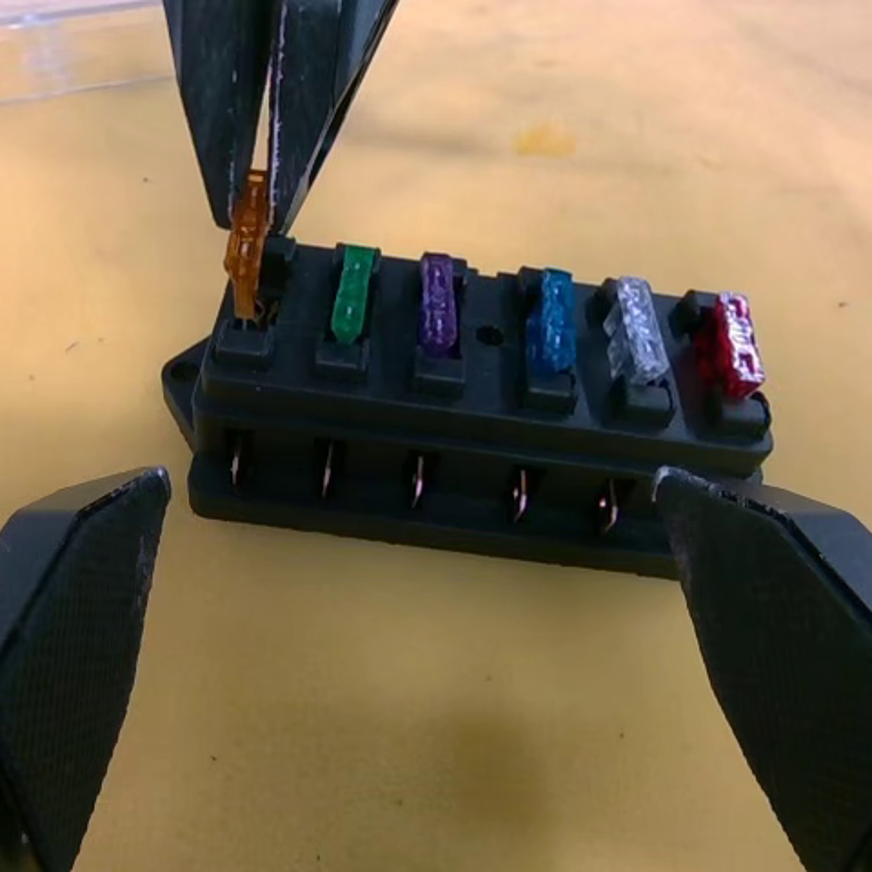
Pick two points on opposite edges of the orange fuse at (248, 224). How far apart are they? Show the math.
Actual size ≈ 2.3 cm
Endpoints: (236, 316), (256, 170)
Size in the image = √((256 − 236)² + (316 − 170)²) = 147 px
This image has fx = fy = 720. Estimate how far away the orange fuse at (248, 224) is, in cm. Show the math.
Depth = focal length × actual size ÷ size in the image = 720 × 2.3 ÷ 147 = 11.3 cm
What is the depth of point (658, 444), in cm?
11.6
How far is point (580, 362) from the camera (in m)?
0.124
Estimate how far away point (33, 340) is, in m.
0.149
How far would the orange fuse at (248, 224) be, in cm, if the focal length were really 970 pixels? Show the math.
Depth = focal length × actual size ÷ size in the image = 970 × 2.3 ÷ 147 = 15.2 cm
